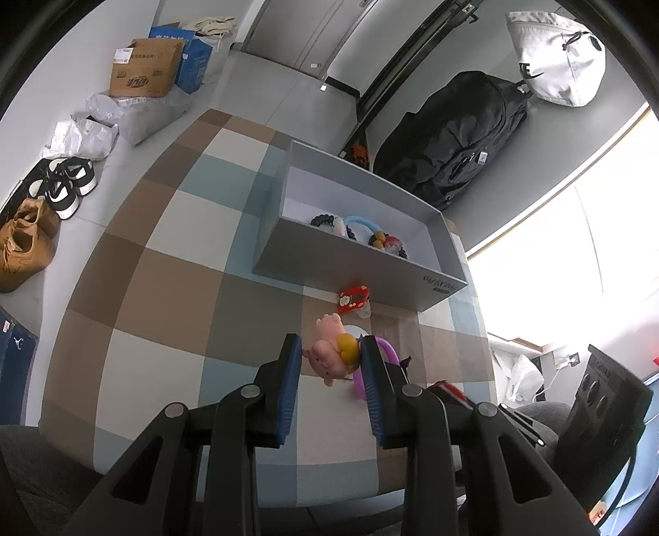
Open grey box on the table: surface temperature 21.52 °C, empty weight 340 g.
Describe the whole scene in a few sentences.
A black gripper holds a small pink and yellow figure over a table with a brown, blue and white checked cover. An open grey box on the table has a few small colourful items inside. Shoes, cardboard boxes and plastic bags sit on the floor to the left, and a black bag and a white bag are on the right.
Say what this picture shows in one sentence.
A black gripper holds a small pink figure above a checked table, with an open grey box holding trinkets just beyond it.
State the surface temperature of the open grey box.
21.52 °C
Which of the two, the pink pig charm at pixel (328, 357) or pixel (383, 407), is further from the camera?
The pink pig charm at pixel (328, 357).
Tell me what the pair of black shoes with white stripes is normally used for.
Wearing on the feet
